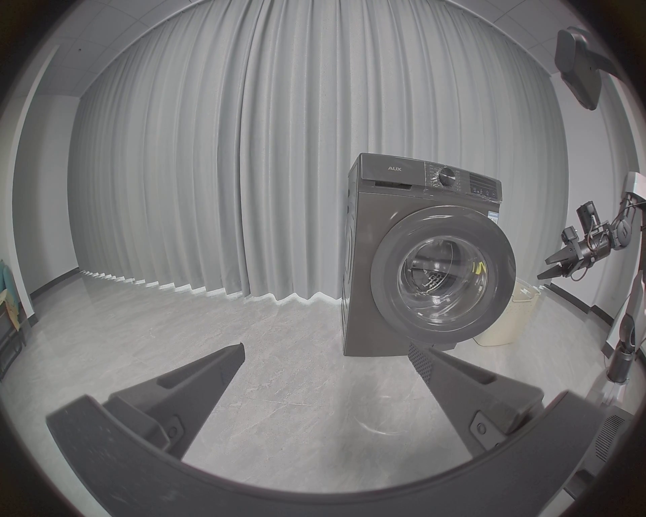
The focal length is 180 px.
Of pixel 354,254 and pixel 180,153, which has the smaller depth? pixel 354,254
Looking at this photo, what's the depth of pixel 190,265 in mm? approximately 1170 mm
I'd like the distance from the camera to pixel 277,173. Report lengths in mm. approximately 973 mm
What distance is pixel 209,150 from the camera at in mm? approximately 913 mm
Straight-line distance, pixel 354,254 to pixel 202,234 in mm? approximately 1082 mm
